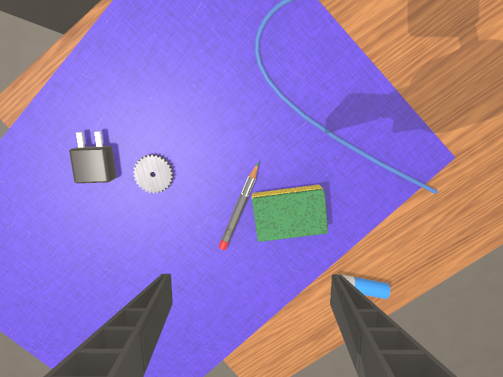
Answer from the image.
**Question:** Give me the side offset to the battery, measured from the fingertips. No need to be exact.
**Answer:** right 16 centimeters

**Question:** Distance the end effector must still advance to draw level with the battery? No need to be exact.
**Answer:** 28 centimeters

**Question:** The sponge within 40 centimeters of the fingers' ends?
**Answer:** yes

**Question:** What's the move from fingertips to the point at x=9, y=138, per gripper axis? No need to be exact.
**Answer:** left 30 centimeters, then up 3 centimeters, then forward 30 centimeters

